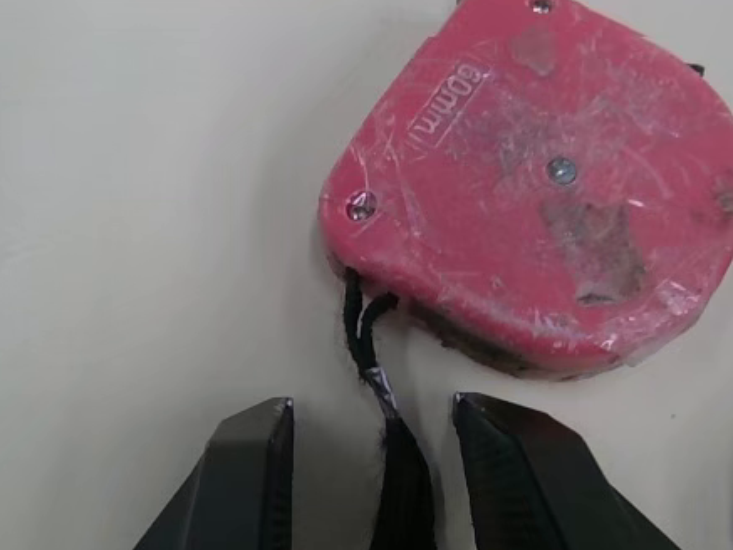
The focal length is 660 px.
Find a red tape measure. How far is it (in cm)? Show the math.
Pixel: (544, 185)
Opposite edges: (384, 91), (721, 279)
Apparent span = √((721 − 384)² + (279 − 91)²) = 386 px
Physical span ≈ 5.7 cm
Depth = focal length × physical span / apparent span = 660 × 5.7 / 386 = 9.7 cm
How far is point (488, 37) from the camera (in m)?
0.10
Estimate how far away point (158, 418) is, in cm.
10.8
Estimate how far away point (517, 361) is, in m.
0.10
